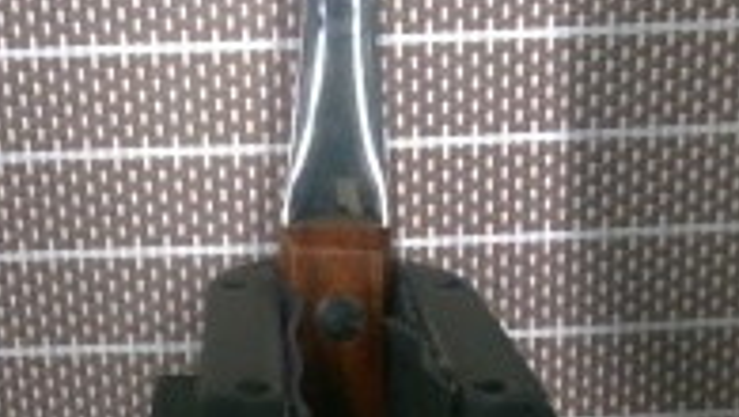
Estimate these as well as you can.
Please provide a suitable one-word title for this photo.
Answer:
Grasp
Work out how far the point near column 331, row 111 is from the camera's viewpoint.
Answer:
About 0.093 m.
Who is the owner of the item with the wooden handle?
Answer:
Cannot be determined from the photo.
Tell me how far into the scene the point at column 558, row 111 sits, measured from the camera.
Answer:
About 0.111 m.
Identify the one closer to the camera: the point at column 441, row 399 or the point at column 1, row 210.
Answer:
The point at column 441, row 399.
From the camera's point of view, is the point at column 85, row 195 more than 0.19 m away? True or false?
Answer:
False.
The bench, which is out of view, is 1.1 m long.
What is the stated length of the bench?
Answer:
The stated length of the bench is 1.1 m.
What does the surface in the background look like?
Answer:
It is a brownish, woven-looking surface crossed by pale lines.
